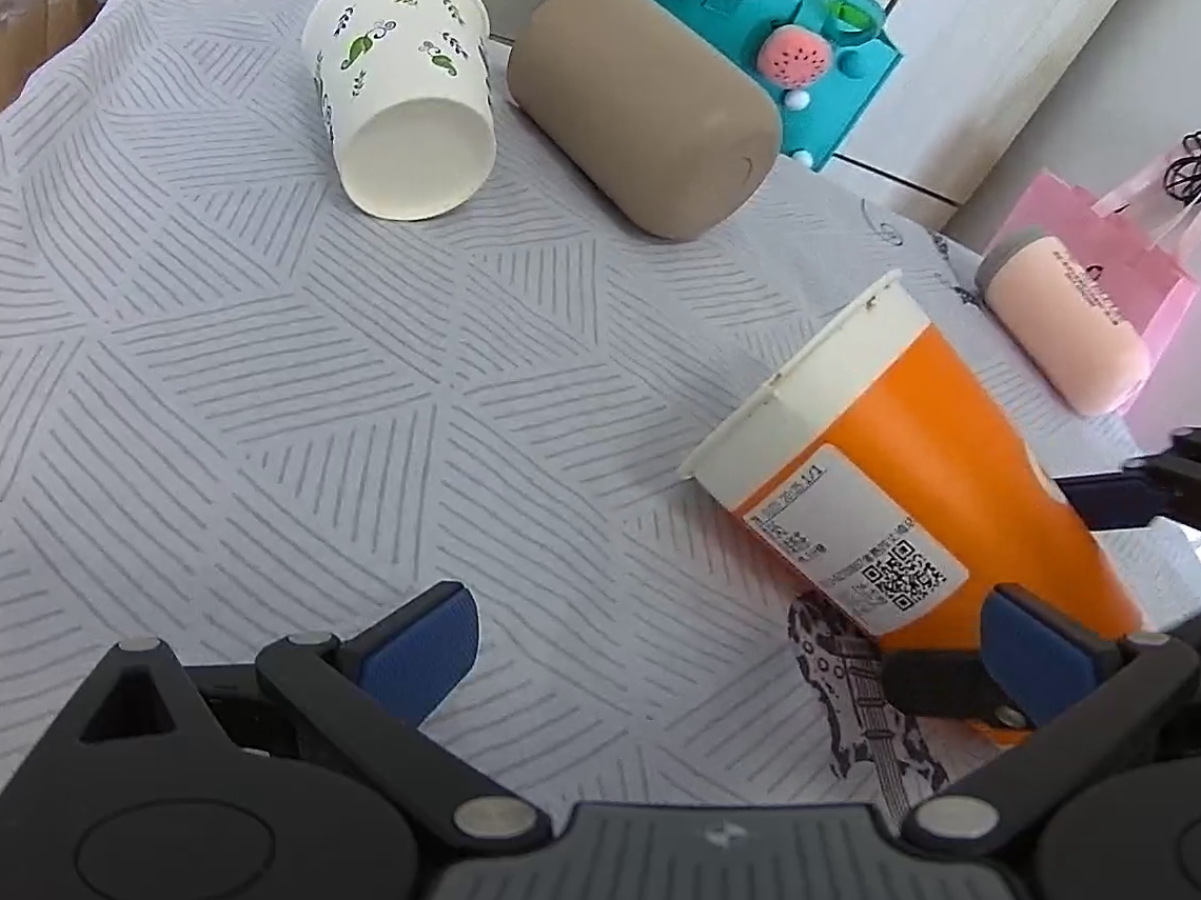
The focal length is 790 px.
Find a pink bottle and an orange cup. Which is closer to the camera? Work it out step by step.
Pink bottle: at (1065, 331), depth ≈ 41.7 cm
Orange cup: at (880, 495), depth ≈ 18.3 cm
Comparison: 18.3 < 41.7
Closer to the camera: orange cup
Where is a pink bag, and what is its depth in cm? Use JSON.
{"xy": [1121, 250], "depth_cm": 89.7}
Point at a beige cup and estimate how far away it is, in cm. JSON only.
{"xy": [643, 110], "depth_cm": 27.8}
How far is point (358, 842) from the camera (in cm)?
5.3
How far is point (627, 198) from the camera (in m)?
0.29
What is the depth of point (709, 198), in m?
0.30
